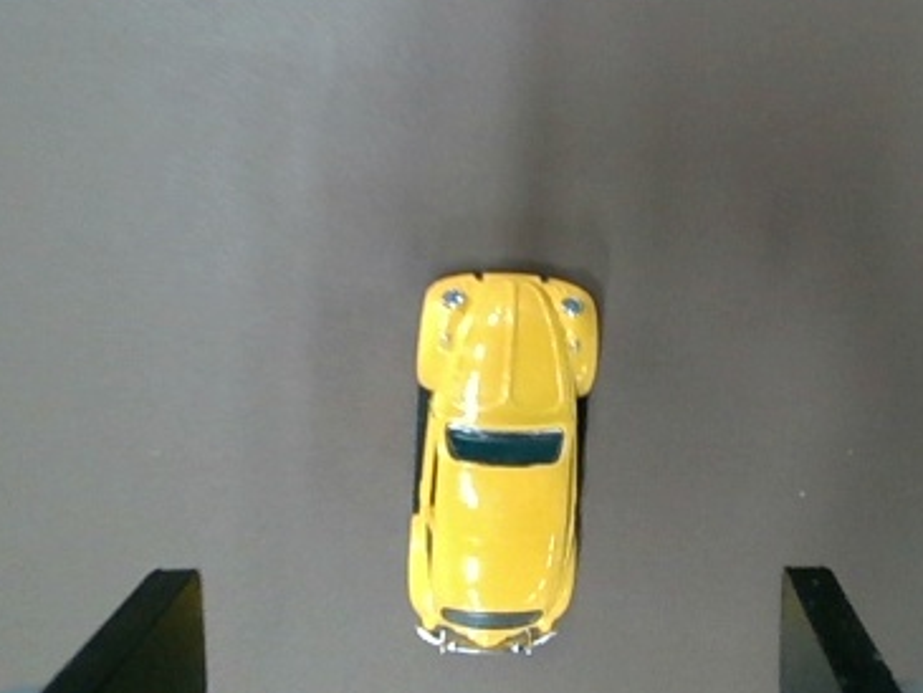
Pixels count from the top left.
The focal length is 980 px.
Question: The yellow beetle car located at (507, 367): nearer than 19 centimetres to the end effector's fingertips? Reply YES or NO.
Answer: YES.

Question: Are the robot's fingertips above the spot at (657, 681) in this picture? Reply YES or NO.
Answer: YES.

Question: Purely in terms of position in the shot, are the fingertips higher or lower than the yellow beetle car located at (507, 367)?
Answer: Lower.

